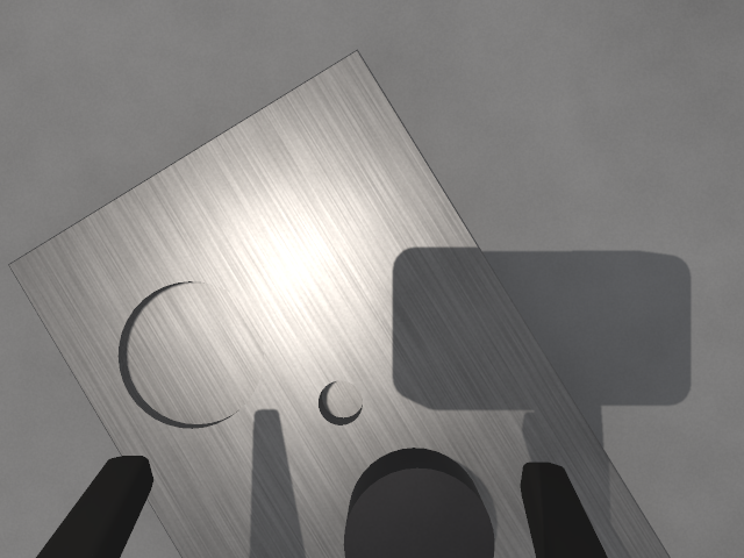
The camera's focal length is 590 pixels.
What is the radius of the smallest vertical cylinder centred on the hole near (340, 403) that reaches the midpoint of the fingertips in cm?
0.4 centimetres

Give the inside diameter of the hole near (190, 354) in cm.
4.3 centimetres

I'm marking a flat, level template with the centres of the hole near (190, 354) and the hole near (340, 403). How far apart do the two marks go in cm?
4.6 centimetres

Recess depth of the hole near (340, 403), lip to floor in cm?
1.0 centimetres

